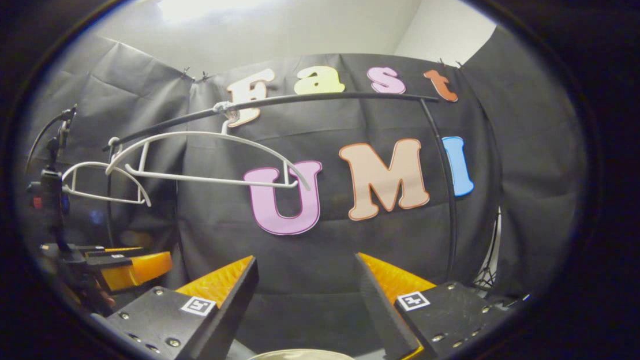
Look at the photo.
Q1. Estimate the distance from the camera to point [303, 274]. (Unit: centimetres) Digits only.
A1. 58.9

Q2. How far back from the lens is point [299, 70]? (Unit: centimetres) Digits only.
A2. 79.1

Q3. Point [322, 305] and point [369, 68]: which one is nearer to the camera?
A3. point [322, 305]

Q4. Quick one: depth of point [341, 214]? (Unit: centimetres) Digits only.
A4. 63.1

